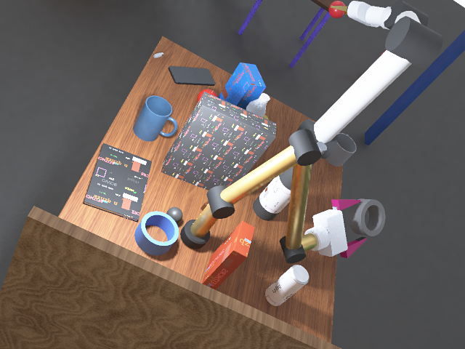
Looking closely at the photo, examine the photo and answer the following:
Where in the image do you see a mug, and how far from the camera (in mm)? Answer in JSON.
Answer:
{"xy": [153, 122], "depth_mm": 1448}

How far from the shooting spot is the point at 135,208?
1334mm

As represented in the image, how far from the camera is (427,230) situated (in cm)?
297.2

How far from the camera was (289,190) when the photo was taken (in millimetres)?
1430

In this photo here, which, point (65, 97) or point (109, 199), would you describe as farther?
point (65, 97)

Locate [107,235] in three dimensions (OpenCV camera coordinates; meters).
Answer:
(-0.297, 0.144, 1.262)

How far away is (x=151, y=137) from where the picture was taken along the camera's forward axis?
149.7 centimetres

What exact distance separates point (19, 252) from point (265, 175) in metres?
0.559

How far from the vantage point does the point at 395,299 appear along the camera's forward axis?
2.518 meters

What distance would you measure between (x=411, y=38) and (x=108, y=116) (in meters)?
1.505

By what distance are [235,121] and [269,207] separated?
0.309 meters

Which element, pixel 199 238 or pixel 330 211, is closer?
pixel 199 238

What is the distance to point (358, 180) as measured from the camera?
2950 mm

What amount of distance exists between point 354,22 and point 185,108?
9.572ft

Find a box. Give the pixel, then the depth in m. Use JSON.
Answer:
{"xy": [229, 255], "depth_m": 1.199}

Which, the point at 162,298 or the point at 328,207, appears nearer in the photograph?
the point at 162,298

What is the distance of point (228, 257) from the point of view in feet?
3.952

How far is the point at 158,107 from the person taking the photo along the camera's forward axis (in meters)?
1.505

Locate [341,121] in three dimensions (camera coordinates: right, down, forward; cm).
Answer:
(29.6, -14.5, 144.8)
